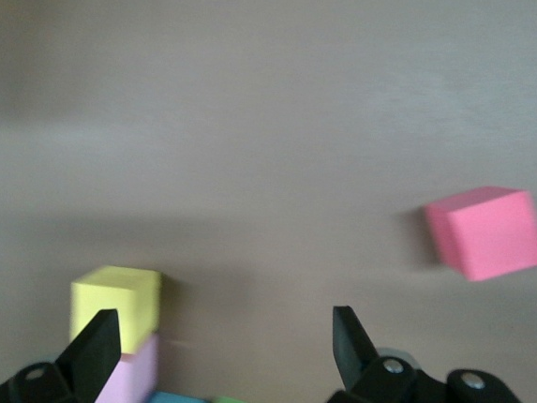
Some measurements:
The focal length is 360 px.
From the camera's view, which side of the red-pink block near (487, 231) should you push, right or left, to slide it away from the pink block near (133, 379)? Left
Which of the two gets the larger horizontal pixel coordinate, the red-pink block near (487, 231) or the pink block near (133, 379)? The red-pink block
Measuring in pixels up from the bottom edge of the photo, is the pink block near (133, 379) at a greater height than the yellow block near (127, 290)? No
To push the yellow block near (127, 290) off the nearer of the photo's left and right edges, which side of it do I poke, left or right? Right
